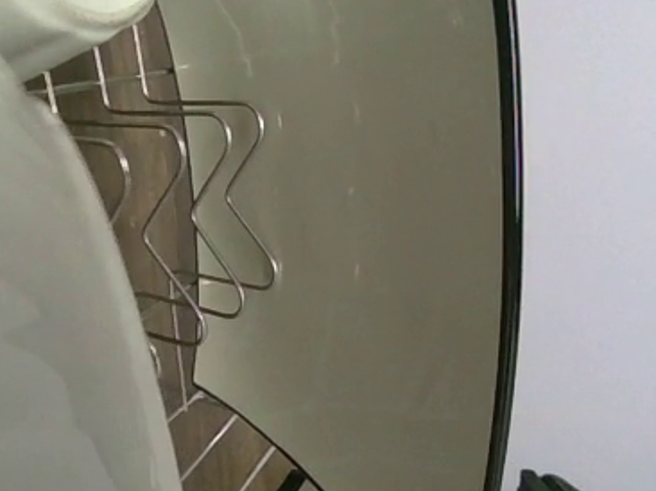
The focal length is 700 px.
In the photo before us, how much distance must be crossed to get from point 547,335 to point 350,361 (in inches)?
11.94

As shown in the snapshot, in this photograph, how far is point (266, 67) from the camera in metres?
0.267

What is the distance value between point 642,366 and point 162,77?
378mm

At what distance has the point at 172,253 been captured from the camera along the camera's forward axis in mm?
388

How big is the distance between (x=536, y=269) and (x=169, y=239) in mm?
265

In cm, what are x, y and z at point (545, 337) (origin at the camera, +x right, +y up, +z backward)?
(15.8, -6.7, -51.8)

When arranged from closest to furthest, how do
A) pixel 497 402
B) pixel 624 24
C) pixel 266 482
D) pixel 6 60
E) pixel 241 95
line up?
pixel 497 402 → pixel 6 60 → pixel 241 95 → pixel 624 24 → pixel 266 482

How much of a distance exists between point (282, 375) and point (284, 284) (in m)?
0.041

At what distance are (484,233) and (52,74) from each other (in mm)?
208

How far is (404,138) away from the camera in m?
0.200

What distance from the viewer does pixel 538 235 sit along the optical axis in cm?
49.7

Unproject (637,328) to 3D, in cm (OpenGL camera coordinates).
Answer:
(21.2, -5.8, -49.2)

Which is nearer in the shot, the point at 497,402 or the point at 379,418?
the point at 497,402

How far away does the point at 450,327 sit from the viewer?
0.647 feet

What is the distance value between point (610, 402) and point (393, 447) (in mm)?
339

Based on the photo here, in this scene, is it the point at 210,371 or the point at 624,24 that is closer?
the point at 210,371

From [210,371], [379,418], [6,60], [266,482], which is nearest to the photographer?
[6,60]

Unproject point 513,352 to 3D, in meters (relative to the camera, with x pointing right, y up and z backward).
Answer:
(0.047, -0.027, -0.179)

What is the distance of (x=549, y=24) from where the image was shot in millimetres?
453

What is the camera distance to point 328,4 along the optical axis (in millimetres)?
218

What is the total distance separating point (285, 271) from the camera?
0.291m

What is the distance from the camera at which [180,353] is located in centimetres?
38.0

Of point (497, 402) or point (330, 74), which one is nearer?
point (497, 402)
